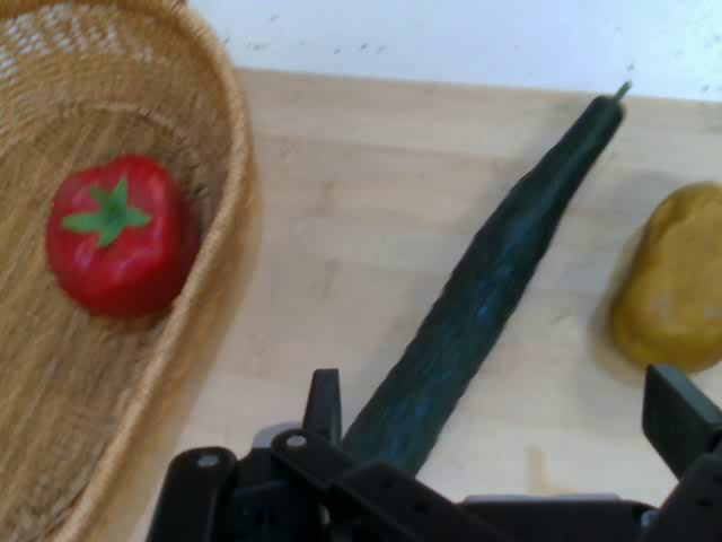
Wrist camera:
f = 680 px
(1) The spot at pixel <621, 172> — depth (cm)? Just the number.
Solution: 37.6
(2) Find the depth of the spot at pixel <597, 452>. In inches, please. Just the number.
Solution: 12.9
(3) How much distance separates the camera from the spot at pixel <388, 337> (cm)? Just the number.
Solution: 36.6
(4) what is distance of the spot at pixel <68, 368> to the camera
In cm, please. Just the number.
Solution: 38.0
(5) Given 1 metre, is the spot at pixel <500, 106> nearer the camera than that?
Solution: yep
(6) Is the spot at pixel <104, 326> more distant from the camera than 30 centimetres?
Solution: yep
